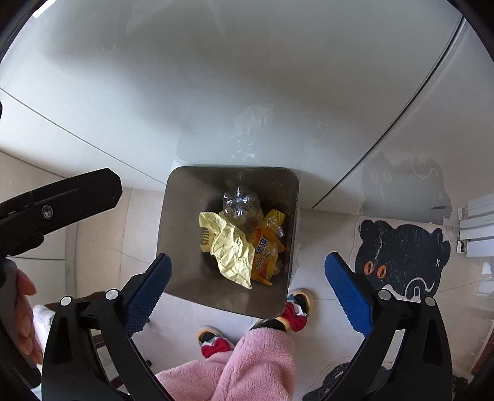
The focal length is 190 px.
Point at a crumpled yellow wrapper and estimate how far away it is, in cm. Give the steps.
Pixel: (232, 247)
Edges: (199, 213), (251, 276)
Size in the image = √((251 − 199)² + (276 − 213)²) = 82 px
Real size ≈ 13.0 cm
Distance from the camera = focal length × real size ÷ size in the image = 190 × 13.0 ÷ 82 = 30.1 cm
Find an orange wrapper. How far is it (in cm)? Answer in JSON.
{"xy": [265, 256], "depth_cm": 31.8}
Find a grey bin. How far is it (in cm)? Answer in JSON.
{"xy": [182, 234], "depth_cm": 30.8}
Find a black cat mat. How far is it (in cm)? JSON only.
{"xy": [401, 256], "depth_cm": 49.0}
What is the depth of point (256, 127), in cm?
15.7
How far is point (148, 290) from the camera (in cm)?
7.6
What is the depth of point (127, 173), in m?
0.40
